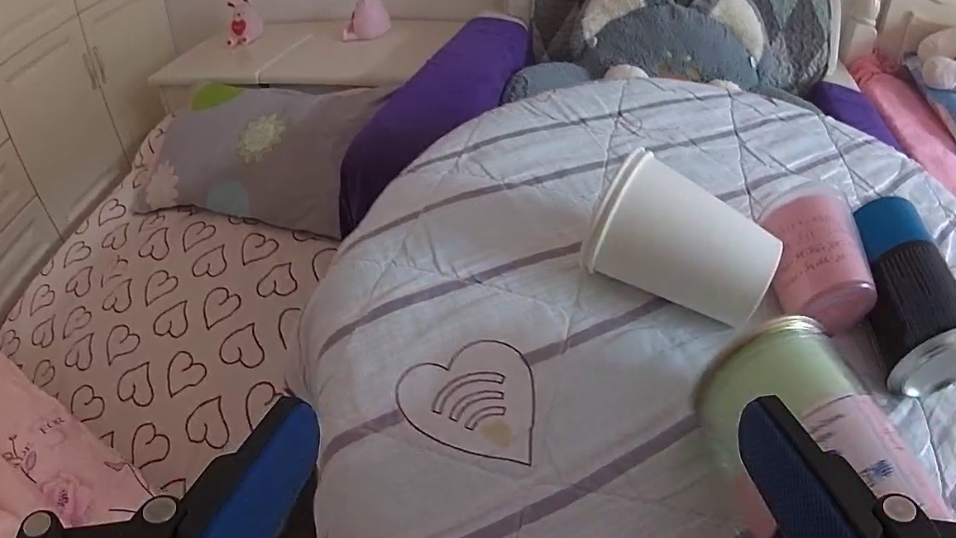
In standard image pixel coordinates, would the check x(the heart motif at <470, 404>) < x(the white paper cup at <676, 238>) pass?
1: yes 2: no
1: yes

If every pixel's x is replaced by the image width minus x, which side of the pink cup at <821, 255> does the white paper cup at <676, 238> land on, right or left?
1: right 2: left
1: right

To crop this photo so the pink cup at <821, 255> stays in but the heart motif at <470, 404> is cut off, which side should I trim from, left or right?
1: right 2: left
2: left

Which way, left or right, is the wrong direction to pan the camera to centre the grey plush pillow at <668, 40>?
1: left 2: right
1: left

